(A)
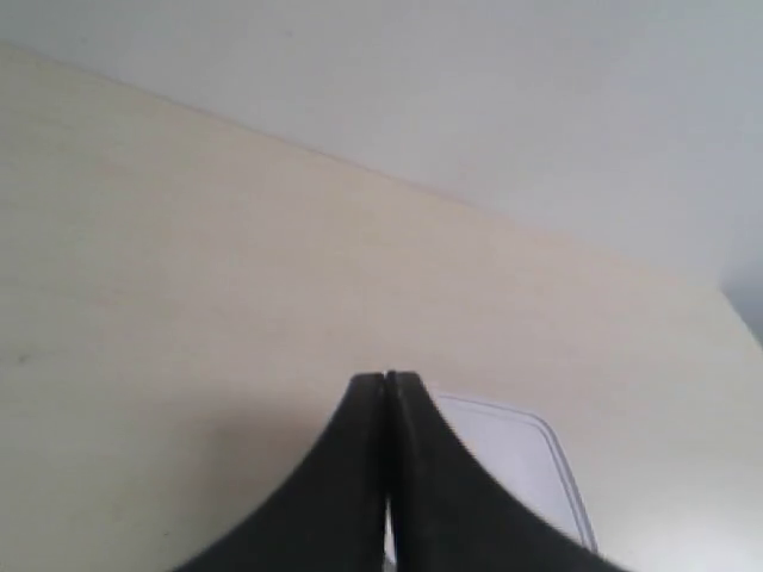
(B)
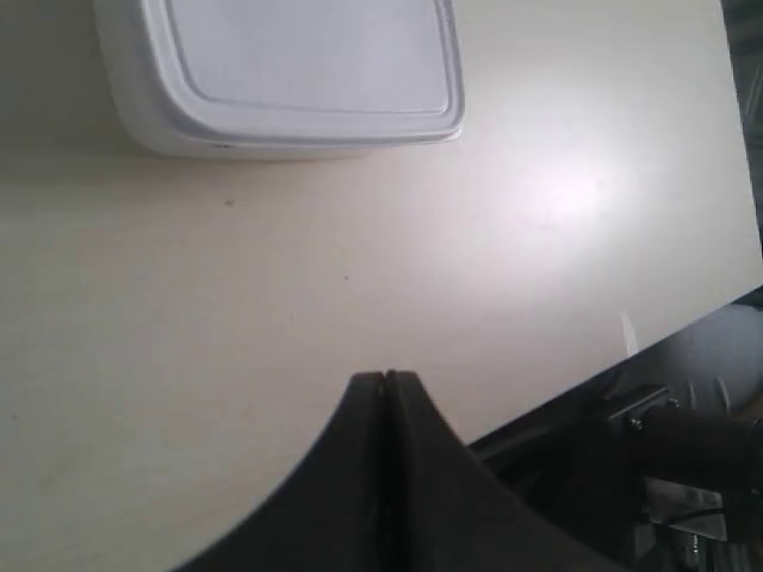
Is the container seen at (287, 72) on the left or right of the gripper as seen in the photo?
left

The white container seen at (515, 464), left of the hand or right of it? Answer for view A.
right

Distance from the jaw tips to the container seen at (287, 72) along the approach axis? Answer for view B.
approx. 17.9 centimeters

